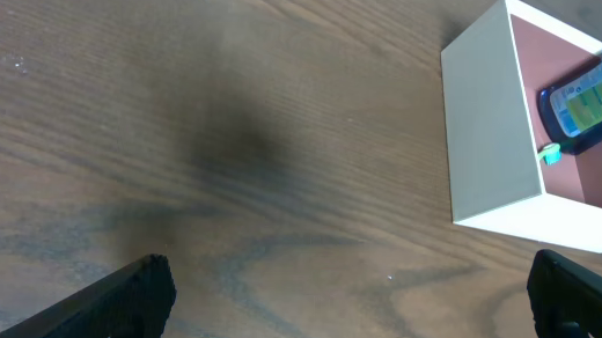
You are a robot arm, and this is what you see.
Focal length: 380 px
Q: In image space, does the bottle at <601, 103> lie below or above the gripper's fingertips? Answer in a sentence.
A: The bottle at <601, 103> appears above the gripper's fingertips in the picture.
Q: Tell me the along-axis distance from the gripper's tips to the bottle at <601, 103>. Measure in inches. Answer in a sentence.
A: Only counting the approach direction, the bottle at <601, 103> is forward of the fingertip plane by 10.9 in.
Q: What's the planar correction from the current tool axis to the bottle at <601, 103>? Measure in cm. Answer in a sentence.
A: In gripper coordinates, pointing the fingers straight at the bottle at <601, 103> calls for a shift of 25.6 cm right and 5.9 cm down.
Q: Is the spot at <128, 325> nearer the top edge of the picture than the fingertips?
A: No.
